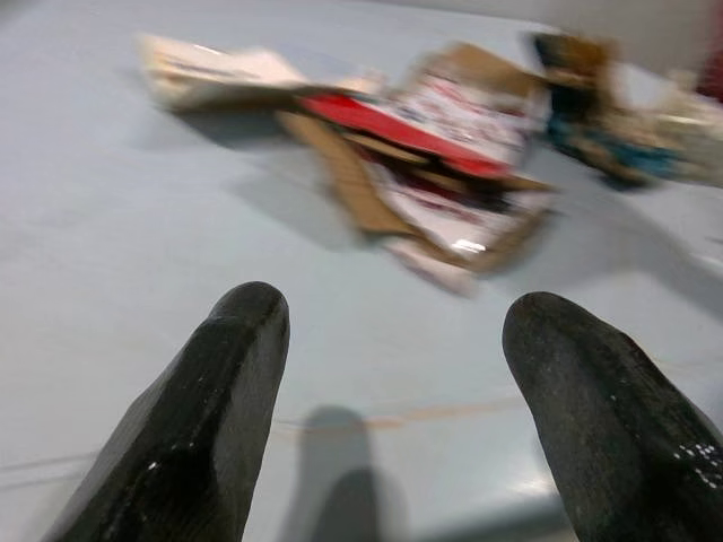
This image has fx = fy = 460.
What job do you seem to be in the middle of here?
Picking up or sorting trash
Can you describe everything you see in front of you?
Two dark, rounded gripper fingers reach over a pale, scuffed surface. Beyond them lies a crumpled heap of cardboard and packaging in brown, white and red, with another crumpled brown and teal item at the upper right. The scraps look blurry.
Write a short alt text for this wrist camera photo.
Gripper fingers facing crumpled packaging on a pale surface
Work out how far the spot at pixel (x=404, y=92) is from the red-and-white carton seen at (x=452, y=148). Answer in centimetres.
6.9 centimeters
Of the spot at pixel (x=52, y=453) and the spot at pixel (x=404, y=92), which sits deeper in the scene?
the spot at pixel (x=404, y=92)
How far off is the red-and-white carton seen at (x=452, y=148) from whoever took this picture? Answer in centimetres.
24.4 centimeters
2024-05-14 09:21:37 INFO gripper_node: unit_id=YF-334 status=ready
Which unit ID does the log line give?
The log line gives the unit ID as YF-334.
